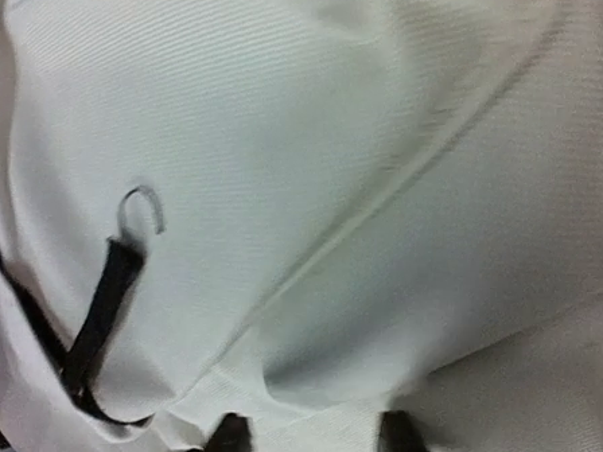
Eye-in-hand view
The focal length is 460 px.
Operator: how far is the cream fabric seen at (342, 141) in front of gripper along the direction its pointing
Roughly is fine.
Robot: Approx. 9mm
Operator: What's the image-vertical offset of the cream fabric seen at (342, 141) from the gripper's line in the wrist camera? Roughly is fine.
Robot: Up: 62mm
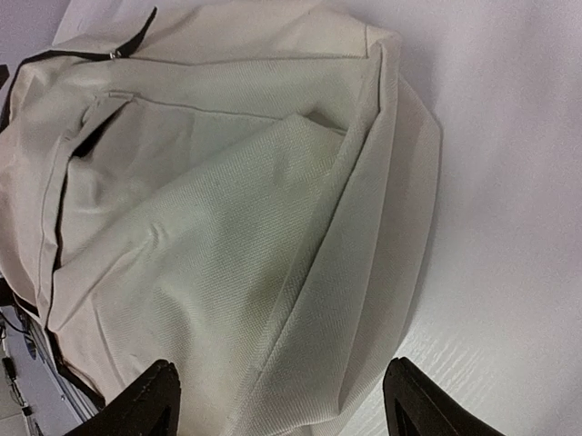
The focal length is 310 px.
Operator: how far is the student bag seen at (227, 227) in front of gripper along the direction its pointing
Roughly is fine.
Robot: Approx. 46mm
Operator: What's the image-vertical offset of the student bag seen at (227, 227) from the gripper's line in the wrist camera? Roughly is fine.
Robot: Up: 30mm
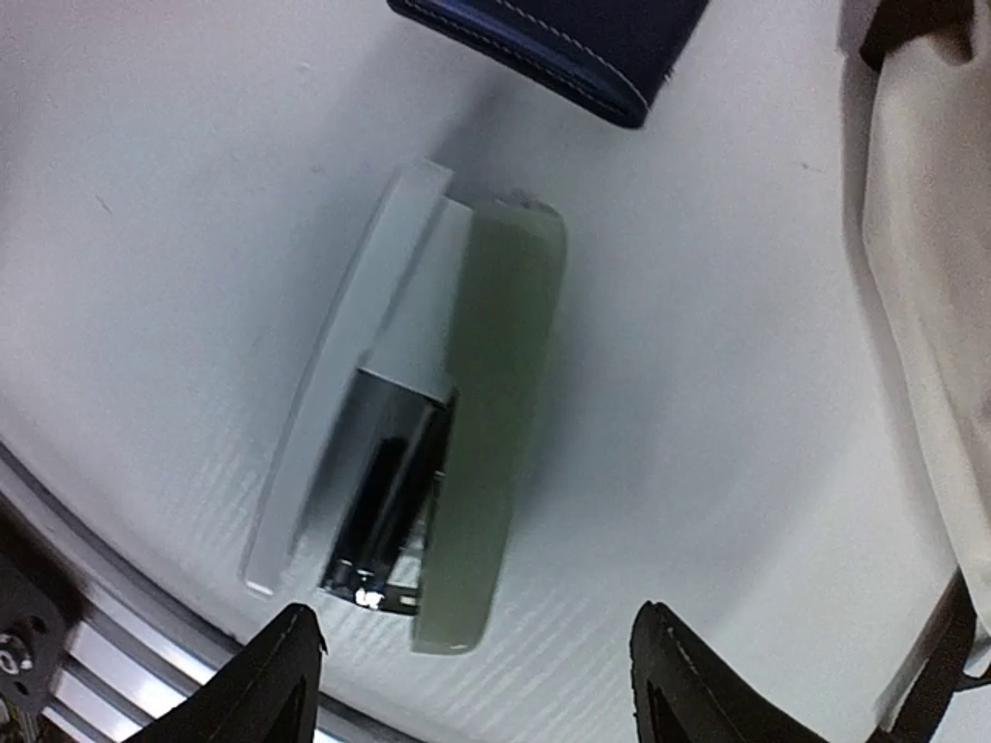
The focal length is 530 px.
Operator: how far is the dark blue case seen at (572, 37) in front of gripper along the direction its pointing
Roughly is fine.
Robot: Approx. 62mm
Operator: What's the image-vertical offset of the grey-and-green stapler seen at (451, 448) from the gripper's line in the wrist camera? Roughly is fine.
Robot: Up: 29mm
